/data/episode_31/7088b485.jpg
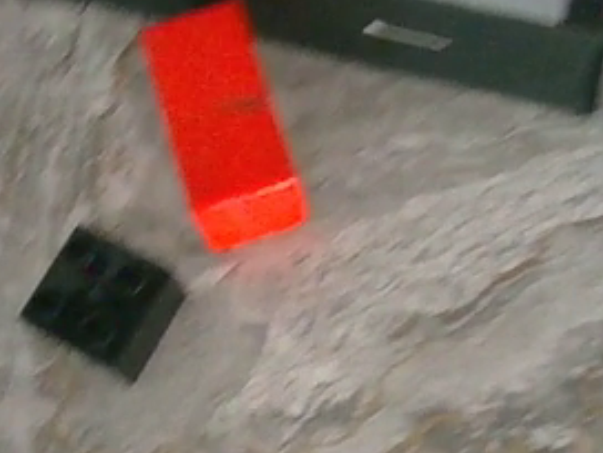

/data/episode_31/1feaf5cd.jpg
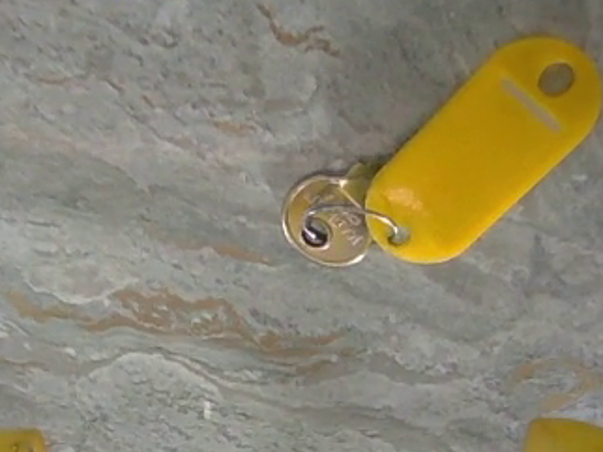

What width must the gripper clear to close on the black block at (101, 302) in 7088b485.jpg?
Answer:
3.5 centimetres, roughly.
